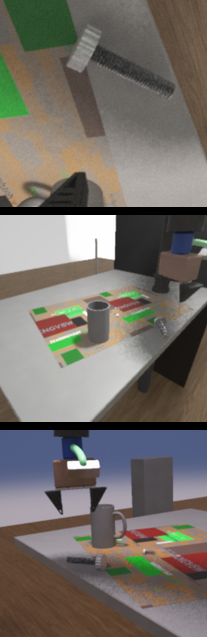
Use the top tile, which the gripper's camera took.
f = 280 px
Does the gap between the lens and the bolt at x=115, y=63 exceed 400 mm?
no

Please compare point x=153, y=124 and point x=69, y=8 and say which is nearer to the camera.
Point x=69, y=8 is in front.

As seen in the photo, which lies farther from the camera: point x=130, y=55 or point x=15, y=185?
point x=15, y=185

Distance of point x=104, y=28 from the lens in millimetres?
Close to 231 mm.

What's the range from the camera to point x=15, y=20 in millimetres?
Around 233 mm.

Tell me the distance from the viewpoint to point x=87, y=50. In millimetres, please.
The camera is 205 mm from point x=87, y=50.

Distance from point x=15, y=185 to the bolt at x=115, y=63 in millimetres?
~225 mm

